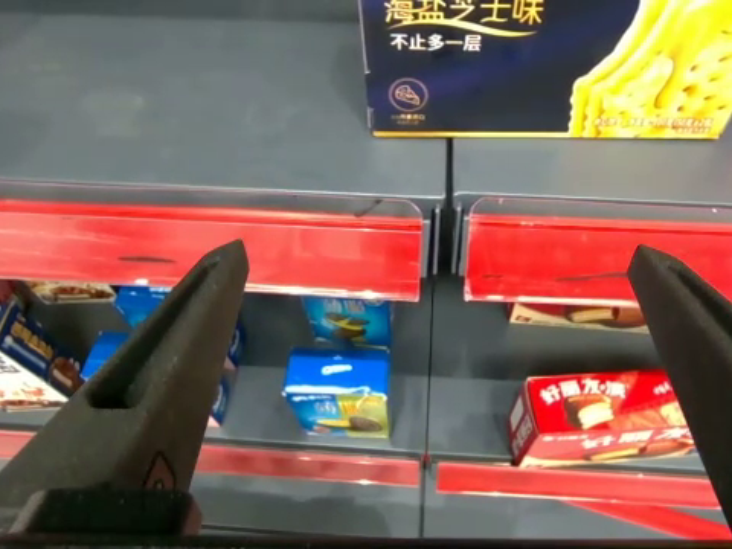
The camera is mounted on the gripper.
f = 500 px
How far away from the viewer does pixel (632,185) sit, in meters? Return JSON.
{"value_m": 0.209}
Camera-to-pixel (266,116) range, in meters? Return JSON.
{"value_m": 0.254}
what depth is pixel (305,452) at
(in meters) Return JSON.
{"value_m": 0.566}
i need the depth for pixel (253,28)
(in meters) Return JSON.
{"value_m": 0.299}
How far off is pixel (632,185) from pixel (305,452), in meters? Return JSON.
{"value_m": 0.466}
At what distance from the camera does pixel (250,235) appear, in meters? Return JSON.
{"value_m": 0.227}
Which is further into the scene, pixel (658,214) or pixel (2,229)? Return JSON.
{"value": "pixel (2,229)"}
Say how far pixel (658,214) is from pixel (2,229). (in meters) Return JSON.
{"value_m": 0.291}
